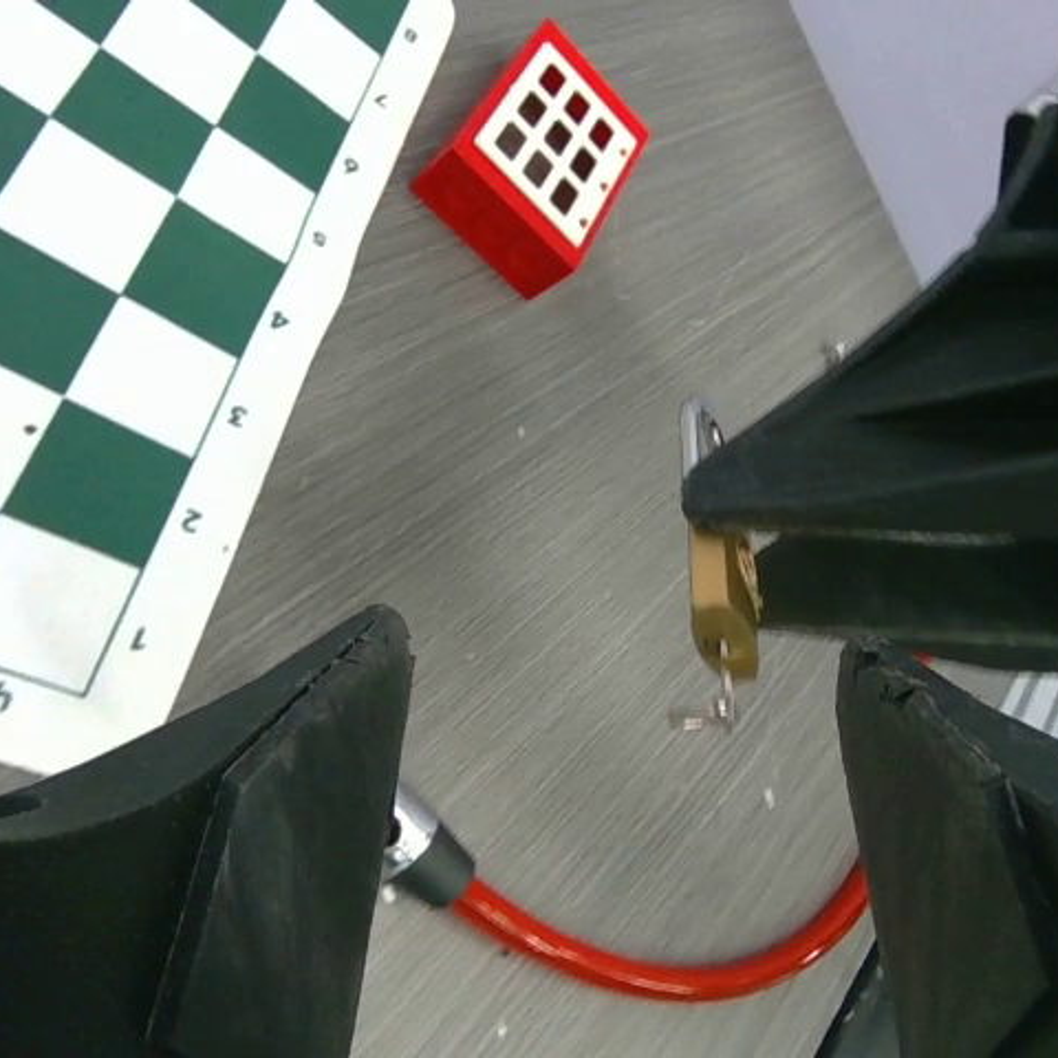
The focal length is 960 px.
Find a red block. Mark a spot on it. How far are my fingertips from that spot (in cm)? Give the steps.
Where the fingertips would meet: pixel (627, 649), depth: about 14.9 cm
Red block: pixel (521, 186), depth: about 35.7 cm
Forward = object depth - fingertip depth = 35.7 - 14.9 = 20.8 cm
Right of the fingertips: about -4.4 cm
Down from the fingertips: about -14.8 cm
Total distance = sqrt(forward^2 + right^2 + down^2) = sqrt(20.8^2 + (-4.4)^2 + (-14.8)^2) = 25.9 cm
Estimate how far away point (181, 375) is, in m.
0.29
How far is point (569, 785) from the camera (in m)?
0.35
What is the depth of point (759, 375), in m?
0.49
